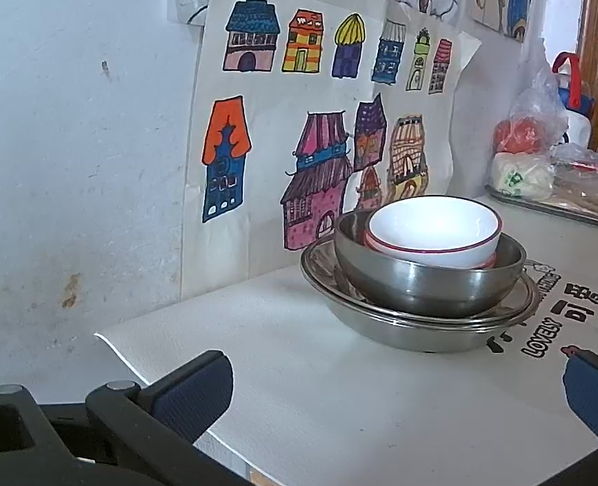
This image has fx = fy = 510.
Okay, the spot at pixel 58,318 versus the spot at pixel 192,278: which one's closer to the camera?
spot at pixel 58,318
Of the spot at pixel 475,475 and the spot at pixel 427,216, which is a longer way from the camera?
spot at pixel 427,216
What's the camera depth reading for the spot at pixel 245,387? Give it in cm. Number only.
26.6
